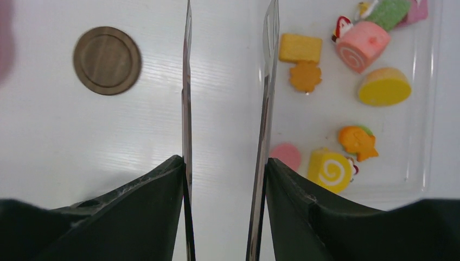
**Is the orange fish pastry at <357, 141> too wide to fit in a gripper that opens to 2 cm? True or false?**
true

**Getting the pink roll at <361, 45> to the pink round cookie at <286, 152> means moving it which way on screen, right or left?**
left

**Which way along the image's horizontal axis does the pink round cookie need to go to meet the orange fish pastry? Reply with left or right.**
right

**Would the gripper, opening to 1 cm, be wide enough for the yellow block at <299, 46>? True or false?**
false

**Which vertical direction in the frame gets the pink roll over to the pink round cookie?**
down

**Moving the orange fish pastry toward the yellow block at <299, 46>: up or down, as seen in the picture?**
up

